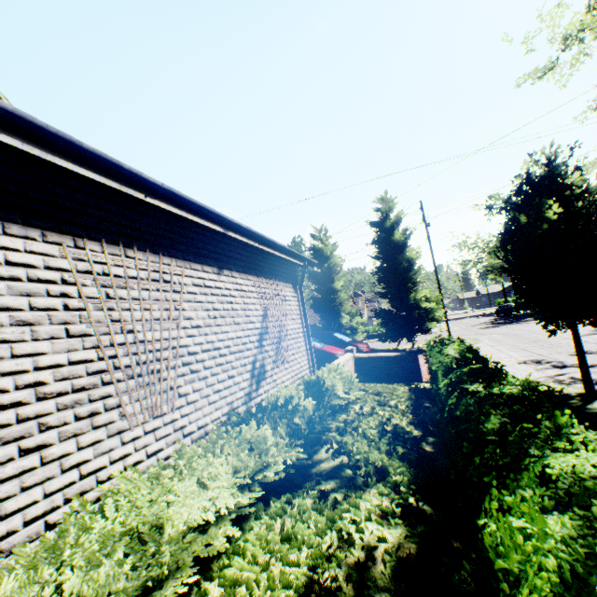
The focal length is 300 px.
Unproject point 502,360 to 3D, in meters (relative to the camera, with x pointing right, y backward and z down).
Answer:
(9.39, -13.75, 2.86)

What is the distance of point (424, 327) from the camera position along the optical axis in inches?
847

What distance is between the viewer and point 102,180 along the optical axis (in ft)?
9.73

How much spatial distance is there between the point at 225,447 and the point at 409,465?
331 cm

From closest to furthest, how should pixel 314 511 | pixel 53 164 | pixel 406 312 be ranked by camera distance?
pixel 53 164
pixel 314 511
pixel 406 312

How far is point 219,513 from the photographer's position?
2.74 m

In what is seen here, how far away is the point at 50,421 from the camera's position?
232cm

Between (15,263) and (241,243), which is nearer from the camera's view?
(15,263)

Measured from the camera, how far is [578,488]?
1949 millimetres

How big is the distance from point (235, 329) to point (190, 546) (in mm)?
2954

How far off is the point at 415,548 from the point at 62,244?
444cm

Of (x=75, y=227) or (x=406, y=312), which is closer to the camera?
(x=75, y=227)

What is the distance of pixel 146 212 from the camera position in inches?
143

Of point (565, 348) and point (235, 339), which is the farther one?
point (565, 348)

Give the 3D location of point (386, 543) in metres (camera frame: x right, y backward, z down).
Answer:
(0.90, -3.06, 2.51)

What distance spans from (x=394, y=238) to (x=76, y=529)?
2213 cm

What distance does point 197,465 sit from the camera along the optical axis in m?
2.82

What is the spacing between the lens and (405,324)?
70.6 ft

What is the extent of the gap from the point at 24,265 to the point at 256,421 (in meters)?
2.96

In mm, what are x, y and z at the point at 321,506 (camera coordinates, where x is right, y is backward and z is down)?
(252, -3293, 2300)

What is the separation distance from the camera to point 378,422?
6051mm

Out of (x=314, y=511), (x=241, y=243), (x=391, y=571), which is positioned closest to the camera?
(x=391, y=571)

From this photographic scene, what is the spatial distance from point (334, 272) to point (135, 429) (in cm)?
2280
